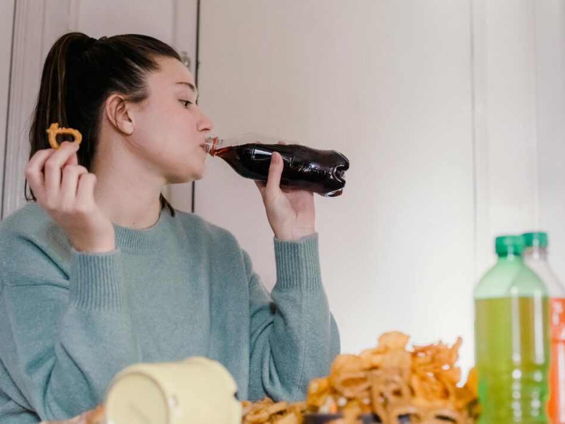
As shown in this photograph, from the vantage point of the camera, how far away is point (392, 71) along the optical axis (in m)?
1.84

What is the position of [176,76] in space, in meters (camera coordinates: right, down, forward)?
(-0.20, -0.26, 1.37)

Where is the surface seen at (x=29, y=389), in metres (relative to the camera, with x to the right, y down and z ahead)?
(-0.35, 0.25, 1.00)

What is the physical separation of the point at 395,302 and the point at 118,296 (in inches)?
38.3

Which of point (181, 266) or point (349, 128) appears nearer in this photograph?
point (181, 266)

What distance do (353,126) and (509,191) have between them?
42 cm

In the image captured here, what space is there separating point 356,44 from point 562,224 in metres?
0.69

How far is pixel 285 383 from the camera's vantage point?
128 cm

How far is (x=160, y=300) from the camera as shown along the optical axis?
1.28m

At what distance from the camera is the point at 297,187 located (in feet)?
4.35

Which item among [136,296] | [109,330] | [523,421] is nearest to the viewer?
[523,421]

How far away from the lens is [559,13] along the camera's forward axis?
5.42ft

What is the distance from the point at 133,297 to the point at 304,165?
15.0 inches

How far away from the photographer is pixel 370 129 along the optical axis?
6.08ft

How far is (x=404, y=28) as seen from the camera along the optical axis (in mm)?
1839

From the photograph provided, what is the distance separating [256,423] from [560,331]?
336 mm

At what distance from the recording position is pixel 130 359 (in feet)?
3.20

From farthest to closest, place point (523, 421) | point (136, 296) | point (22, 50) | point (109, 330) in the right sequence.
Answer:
point (22, 50)
point (136, 296)
point (109, 330)
point (523, 421)

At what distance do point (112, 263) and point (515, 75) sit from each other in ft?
3.79

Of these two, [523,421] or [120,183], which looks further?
[120,183]

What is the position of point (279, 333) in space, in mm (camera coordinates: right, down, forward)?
(-5, 214, 1278)

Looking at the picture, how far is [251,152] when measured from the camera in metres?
1.31
